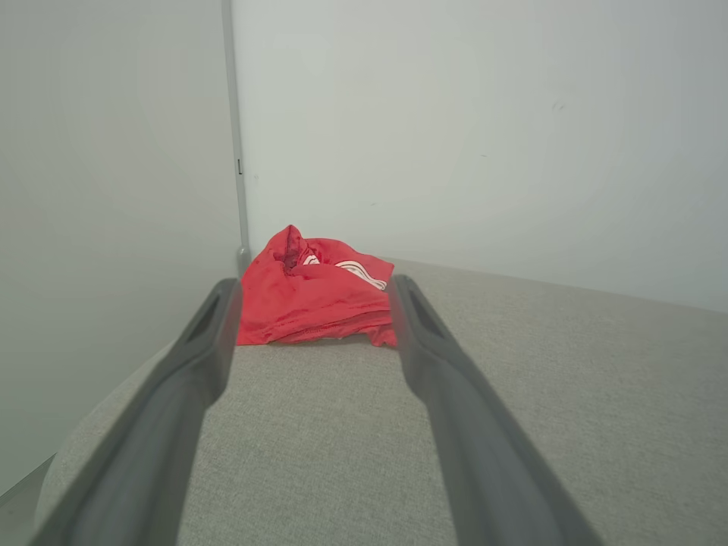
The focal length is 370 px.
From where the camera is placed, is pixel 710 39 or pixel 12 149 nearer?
pixel 12 149

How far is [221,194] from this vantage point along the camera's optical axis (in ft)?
2.684

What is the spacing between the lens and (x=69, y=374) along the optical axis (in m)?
0.541

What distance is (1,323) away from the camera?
1.425 feet

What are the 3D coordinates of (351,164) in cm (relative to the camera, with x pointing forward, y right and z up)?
(78.9, -2.8, 23.3)

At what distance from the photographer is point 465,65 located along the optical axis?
2.172 ft

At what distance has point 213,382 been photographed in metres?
0.080

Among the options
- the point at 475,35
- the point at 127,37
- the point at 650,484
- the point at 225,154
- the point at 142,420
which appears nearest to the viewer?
the point at 142,420

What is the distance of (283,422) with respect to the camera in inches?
11.71

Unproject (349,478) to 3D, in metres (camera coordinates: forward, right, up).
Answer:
(0.259, -0.011, -0.143)

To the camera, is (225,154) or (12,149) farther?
(225,154)

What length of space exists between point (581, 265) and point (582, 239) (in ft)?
0.166

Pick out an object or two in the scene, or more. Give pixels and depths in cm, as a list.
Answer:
- garment [315,299]: 38.7 cm

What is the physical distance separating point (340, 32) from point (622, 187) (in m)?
0.586

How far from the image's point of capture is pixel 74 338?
21.25 inches

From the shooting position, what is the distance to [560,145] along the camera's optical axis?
0.664m

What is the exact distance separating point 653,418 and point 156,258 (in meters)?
0.736

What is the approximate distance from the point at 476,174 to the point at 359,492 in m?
0.617
